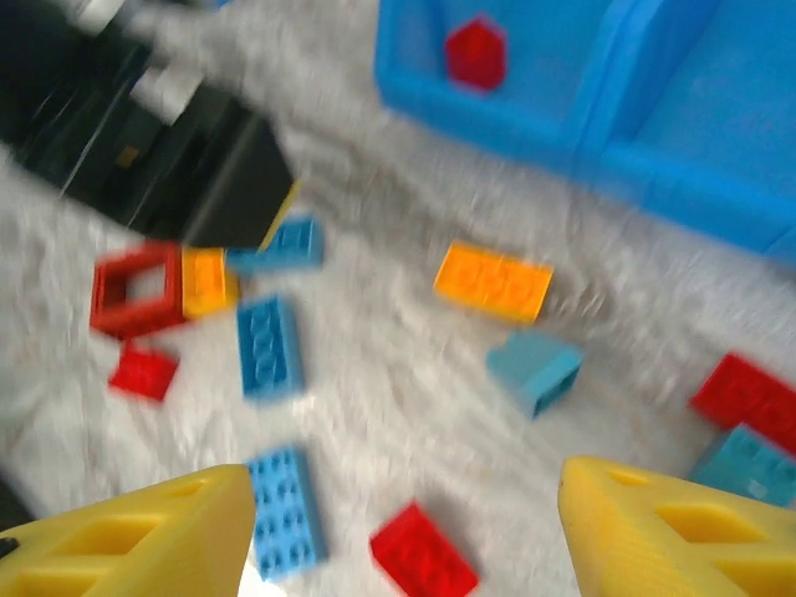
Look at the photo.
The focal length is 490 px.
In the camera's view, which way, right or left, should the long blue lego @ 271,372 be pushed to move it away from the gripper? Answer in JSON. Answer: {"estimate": "left"}
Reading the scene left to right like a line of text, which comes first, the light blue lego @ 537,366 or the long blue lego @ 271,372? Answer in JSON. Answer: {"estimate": "the long blue lego"}
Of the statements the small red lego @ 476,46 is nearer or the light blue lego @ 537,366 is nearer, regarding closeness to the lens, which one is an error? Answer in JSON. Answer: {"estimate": "the small red lego is nearer"}
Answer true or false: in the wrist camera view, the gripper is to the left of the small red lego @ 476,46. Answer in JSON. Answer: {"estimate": "true"}
